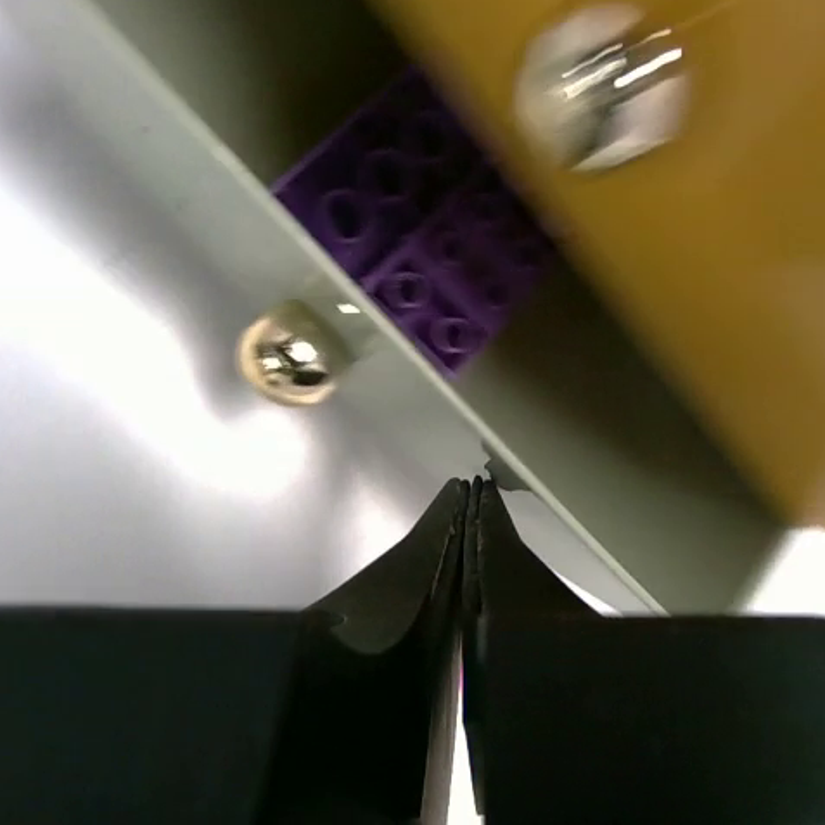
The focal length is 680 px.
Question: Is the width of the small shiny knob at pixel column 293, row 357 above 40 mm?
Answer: no

